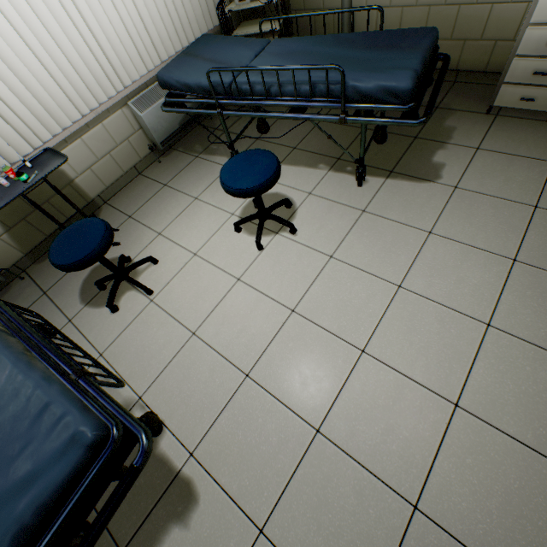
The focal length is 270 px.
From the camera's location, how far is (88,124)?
2582mm

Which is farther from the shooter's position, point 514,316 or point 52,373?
point 514,316

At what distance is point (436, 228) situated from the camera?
1.94 metres

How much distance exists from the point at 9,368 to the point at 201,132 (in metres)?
3.12

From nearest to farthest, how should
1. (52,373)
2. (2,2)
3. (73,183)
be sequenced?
(52,373) < (2,2) < (73,183)

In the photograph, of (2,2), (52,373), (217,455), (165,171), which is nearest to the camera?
(52,373)

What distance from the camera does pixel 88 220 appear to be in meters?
1.88

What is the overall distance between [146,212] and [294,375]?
7.11ft

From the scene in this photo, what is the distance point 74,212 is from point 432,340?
3.35 meters

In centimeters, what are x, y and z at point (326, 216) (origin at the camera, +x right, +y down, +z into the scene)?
(43, -46, 221)

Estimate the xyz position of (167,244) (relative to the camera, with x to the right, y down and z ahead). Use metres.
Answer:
(-0.95, -0.25, 2.43)

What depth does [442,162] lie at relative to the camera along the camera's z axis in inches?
89.1

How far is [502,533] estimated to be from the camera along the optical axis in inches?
43.9

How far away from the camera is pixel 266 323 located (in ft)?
6.00

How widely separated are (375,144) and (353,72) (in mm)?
953

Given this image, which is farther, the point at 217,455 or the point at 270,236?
the point at 270,236

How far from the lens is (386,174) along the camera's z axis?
2.32m

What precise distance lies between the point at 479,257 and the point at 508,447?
1062mm

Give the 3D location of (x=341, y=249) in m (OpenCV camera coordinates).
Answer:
(0.50, -0.17, 2.01)

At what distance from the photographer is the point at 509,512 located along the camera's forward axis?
1.14m

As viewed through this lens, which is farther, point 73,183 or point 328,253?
point 73,183

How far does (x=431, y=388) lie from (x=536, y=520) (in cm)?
57

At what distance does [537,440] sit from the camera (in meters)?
1.24
